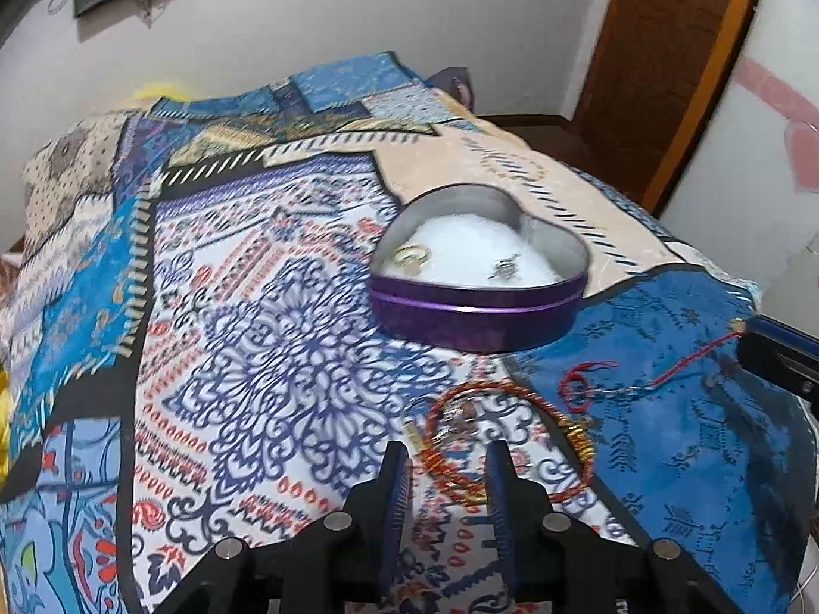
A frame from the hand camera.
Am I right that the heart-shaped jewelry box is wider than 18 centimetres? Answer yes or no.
no
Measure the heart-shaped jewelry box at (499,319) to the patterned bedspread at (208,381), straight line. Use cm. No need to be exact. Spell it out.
thirteen centimetres
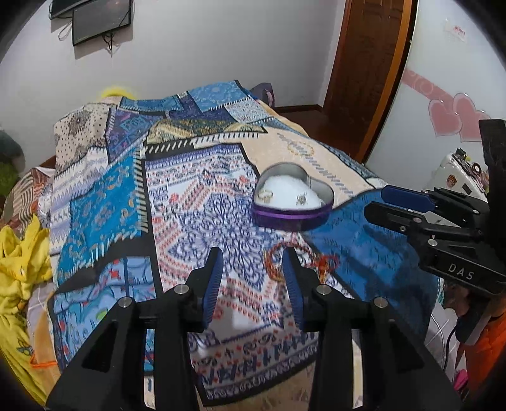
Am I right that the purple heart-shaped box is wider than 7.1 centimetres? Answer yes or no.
yes
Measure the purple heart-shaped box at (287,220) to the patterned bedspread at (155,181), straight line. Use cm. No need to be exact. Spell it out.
nineteen centimetres
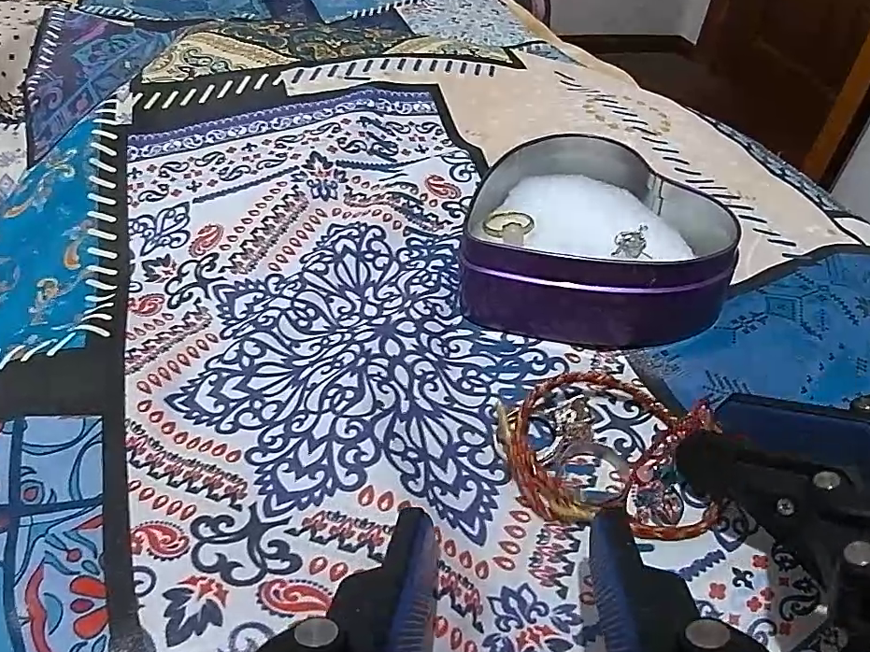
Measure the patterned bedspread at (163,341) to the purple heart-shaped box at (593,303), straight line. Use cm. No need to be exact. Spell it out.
fourteen centimetres
